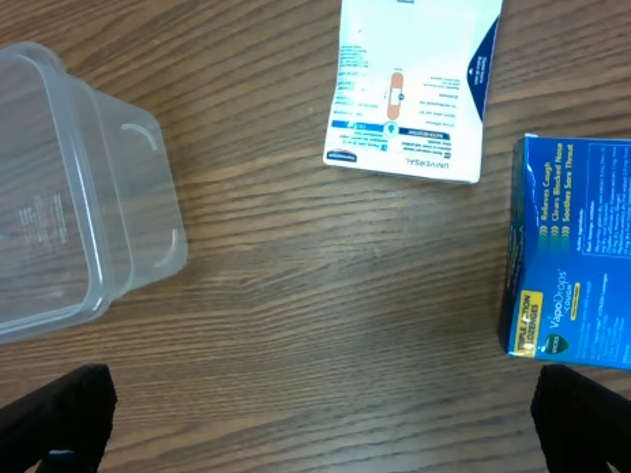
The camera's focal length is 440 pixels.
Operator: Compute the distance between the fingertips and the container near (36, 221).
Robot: around 31.1 cm
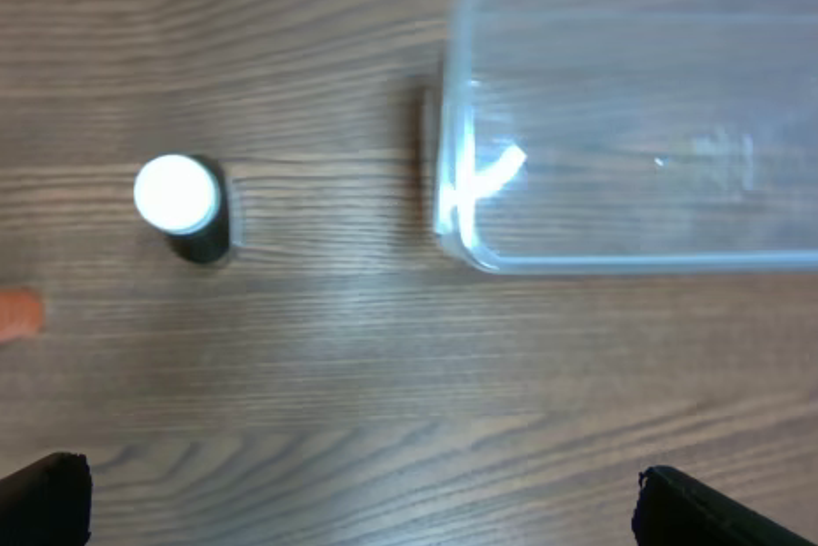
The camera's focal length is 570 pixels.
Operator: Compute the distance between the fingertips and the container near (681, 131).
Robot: around 35.7 cm
